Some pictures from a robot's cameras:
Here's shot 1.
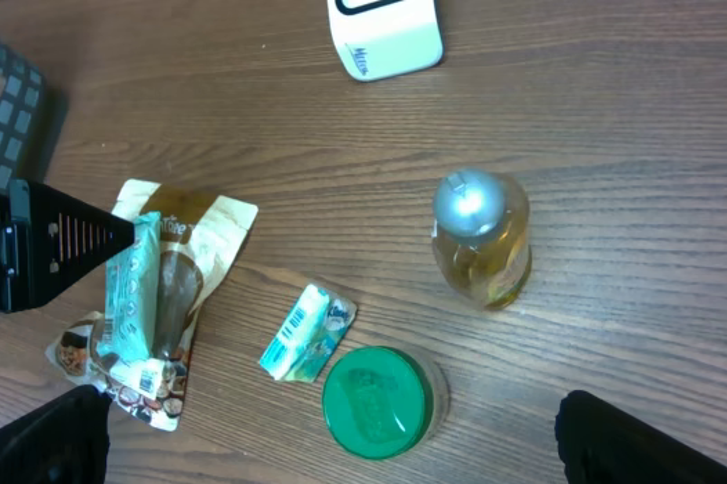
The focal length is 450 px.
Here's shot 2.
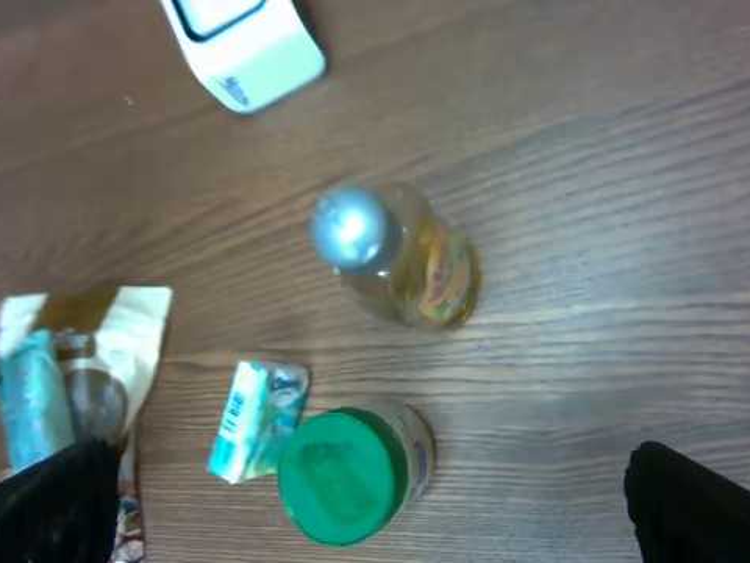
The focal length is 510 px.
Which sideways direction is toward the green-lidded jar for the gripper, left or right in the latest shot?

left

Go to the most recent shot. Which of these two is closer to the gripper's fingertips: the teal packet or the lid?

lid

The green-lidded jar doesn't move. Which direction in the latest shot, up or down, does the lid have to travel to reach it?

down

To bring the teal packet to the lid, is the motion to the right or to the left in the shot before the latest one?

right

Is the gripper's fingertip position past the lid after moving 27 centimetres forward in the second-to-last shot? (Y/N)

Y.

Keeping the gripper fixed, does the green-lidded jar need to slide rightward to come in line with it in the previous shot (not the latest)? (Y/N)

N.

